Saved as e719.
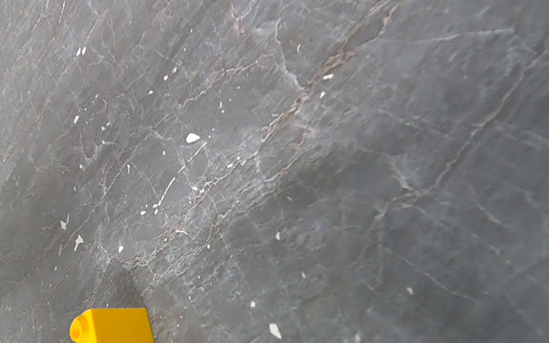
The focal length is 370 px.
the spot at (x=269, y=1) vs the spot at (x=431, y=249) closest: spot at (x=431, y=249)
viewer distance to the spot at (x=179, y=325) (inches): 7.1
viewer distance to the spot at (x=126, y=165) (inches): 9.0
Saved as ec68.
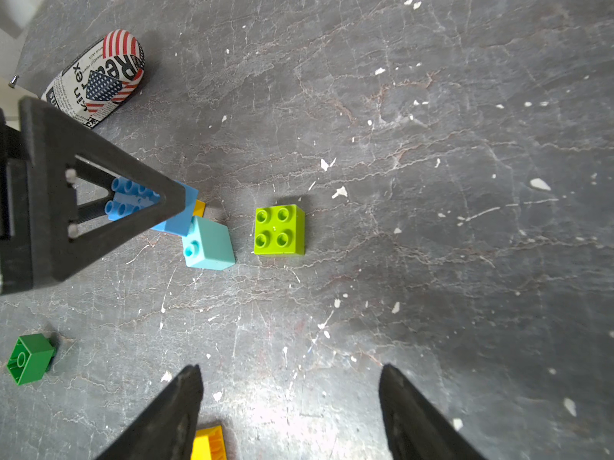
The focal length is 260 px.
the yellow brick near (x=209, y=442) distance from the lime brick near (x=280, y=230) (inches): 5.6
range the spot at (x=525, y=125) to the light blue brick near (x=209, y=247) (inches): 8.3
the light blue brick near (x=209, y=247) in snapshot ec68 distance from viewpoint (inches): 7.2
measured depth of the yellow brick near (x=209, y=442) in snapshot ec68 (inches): 6.7
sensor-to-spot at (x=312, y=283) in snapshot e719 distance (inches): 6.1
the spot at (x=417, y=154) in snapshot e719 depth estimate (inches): 6.0
